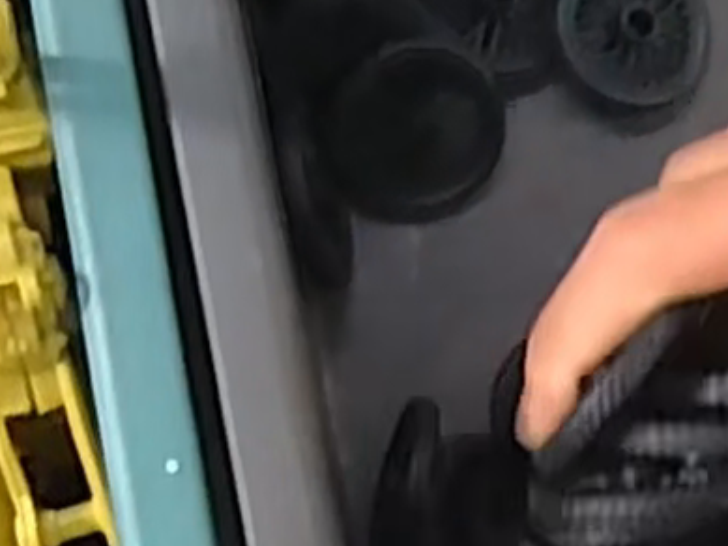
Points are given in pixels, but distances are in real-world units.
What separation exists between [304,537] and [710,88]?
16.5 cm

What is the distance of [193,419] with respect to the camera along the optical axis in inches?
8.54

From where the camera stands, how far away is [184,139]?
22.3 centimetres

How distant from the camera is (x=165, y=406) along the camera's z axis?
8.50 inches

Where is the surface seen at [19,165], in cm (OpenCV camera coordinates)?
(-5.4, -1.7, 22.5)

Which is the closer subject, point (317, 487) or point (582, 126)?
point (317, 487)

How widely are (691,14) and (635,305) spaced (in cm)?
12.4

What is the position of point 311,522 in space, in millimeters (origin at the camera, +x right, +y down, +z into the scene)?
(-8, 38, 216)

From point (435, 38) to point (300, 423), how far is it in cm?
12.0

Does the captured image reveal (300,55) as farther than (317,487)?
Yes

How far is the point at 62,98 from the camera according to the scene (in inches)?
8.73

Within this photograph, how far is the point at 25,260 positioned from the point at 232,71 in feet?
0.143

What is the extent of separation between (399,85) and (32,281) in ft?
0.384

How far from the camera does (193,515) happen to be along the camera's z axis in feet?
0.702

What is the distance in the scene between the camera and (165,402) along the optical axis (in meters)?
0.216

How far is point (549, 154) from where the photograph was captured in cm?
32.3

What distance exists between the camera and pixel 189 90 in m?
0.224

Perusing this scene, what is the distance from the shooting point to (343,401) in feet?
1.020

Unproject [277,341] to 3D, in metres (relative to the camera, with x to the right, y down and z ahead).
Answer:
(-0.013, 0.011, 0.220)

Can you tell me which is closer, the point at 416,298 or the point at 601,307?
the point at 601,307

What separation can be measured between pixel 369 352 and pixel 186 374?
0.327 feet
